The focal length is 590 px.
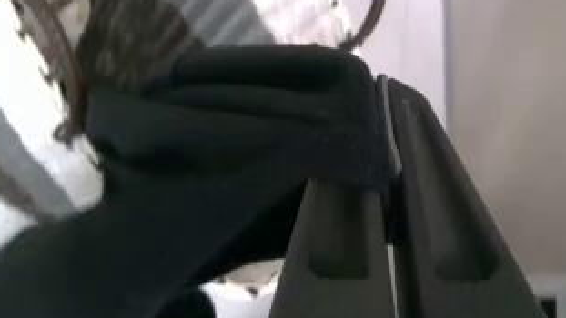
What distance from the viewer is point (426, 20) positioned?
1.33 m

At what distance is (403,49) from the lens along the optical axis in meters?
1.27

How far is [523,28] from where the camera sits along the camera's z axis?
1177 mm

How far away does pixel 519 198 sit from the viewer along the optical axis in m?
1.10

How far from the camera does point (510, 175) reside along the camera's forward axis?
1.13 metres

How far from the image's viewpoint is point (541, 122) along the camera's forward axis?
1.09m

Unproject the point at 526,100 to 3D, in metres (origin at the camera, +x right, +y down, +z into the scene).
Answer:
(0.485, -0.116, 1.131)

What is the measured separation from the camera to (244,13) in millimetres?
747

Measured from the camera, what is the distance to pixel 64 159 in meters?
0.49

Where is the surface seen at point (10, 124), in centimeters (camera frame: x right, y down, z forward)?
(-25.1, -3.3, 55.7)

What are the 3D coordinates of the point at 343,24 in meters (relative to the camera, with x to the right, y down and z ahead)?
(0.063, -0.142, 0.608)

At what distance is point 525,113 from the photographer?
3.705 feet
